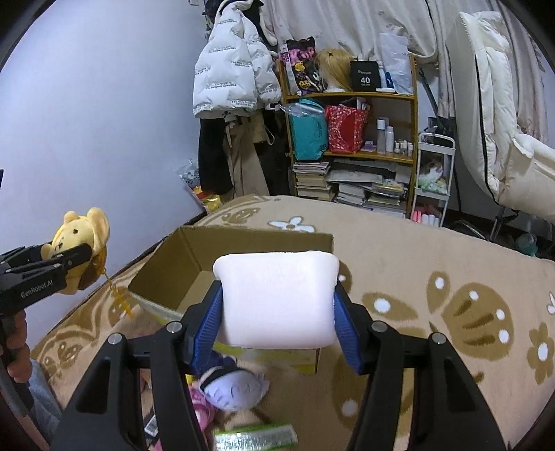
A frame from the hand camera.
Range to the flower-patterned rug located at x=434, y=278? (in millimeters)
I'd estimate 297 mm.
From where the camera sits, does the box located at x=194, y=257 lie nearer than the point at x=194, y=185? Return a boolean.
true
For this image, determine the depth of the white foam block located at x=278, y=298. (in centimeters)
It's 10.0 cm away.
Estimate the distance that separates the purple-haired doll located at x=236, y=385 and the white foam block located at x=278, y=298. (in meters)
Close to 0.155 m.
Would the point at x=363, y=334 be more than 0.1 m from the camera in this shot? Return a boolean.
false
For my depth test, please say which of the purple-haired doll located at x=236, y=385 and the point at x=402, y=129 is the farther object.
That would be the point at x=402, y=129.
